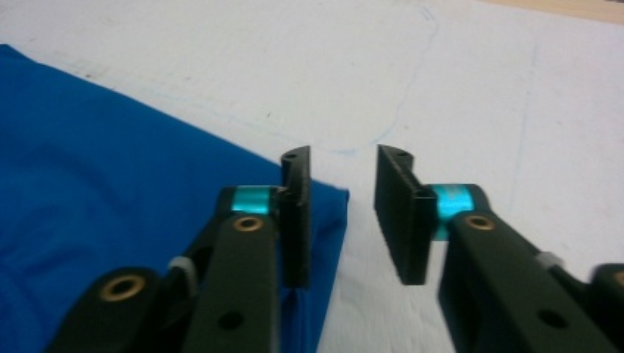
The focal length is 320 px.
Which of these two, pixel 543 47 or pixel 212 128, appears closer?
pixel 212 128

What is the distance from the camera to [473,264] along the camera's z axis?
61 mm

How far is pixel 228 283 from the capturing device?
0.056 meters

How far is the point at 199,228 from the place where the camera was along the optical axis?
0.514 feet

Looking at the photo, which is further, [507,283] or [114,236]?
[114,236]

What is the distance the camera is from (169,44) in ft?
0.867

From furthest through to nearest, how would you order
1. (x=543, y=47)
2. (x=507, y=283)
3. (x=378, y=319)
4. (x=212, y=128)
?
(x=543, y=47)
(x=212, y=128)
(x=378, y=319)
(x=507, y=283)

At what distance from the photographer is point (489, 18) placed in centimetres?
25.7

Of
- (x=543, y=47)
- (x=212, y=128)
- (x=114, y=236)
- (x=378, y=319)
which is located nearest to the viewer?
(x=378, y=319)

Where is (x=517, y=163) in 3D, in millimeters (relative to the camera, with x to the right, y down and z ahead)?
(113, -7, 174)

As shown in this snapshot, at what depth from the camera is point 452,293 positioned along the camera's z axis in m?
0.071

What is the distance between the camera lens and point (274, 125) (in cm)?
20.2

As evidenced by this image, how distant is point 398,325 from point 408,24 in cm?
22.9

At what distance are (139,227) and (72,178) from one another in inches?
2.33

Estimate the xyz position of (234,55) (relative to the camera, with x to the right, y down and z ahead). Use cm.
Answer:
(-6.0, -9.5, 25.0)

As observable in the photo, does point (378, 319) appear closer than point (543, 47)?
Yes

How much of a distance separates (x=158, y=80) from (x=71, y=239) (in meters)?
0.129

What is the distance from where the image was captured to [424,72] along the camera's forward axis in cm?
22.3

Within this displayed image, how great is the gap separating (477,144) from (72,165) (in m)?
0.237

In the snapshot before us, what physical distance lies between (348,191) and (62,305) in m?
0.143

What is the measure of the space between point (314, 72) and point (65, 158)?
16.8cm

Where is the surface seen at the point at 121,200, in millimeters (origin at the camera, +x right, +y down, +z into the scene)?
(-103, 13, 172)

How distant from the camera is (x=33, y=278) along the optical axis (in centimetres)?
15.2
